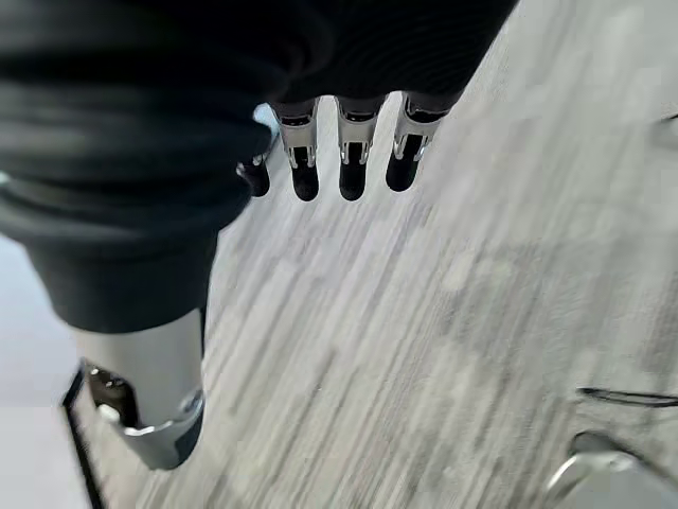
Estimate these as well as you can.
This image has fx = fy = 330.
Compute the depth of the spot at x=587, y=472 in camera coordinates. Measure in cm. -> 46.1 cm
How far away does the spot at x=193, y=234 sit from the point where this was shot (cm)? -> 6.5 cm
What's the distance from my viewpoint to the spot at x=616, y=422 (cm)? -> 45.8 cm
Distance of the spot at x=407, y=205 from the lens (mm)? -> 751 mm
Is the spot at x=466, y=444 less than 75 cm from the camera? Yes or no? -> yes
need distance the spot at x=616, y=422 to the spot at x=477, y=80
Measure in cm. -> 68.8 cm
